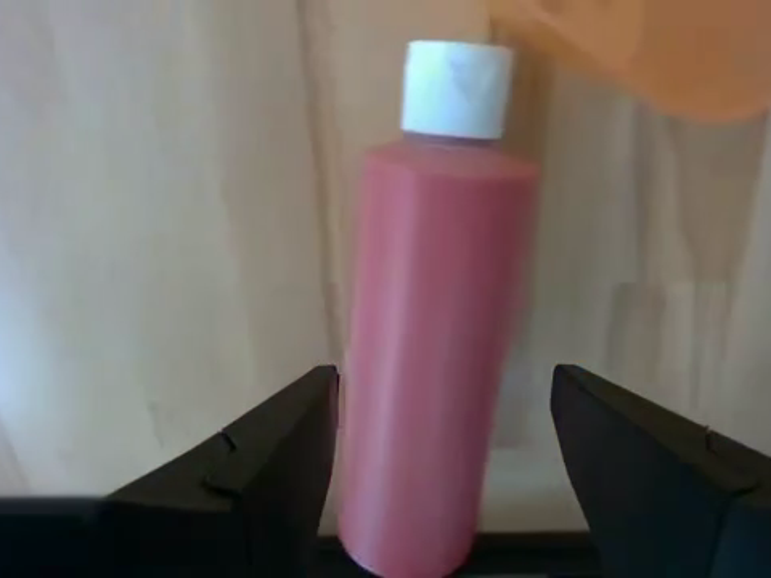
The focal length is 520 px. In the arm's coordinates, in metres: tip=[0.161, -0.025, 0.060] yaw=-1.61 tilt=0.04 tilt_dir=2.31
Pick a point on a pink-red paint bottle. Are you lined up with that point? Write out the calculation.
Pink-red paint bottle: pixel (437, 289)
Where the gripper would land: (442, 320)
Gap right in the picture: about -0.001 m
Gap up in the picture: about 0.009 m
Picture right, in the arm's axes = (cos(yaw), sin(yaw)) = (cos(-1.61), sin(-1.61)) = (-0.039, -0.999)
Picture up, in the arm's axes = (-sin(yaw), cos(yaw)) = (0.999, -0.039)
Move = gap right * picture right + gap up * picture up = -0.001 * (-0.039, -0.999) + 0.009 * (0.999, -0.039) = (0.009, 0.001) m
Goal = tip + move = (0.161, -0.025) + (0.009, 0.001) = (0.170, -0.024) m
Length of the move = sqrt(0.009^2 + 0.001^2) = 0.009 m
Lined up (within 0.02 m)? 0.009 < 0.02, so yes
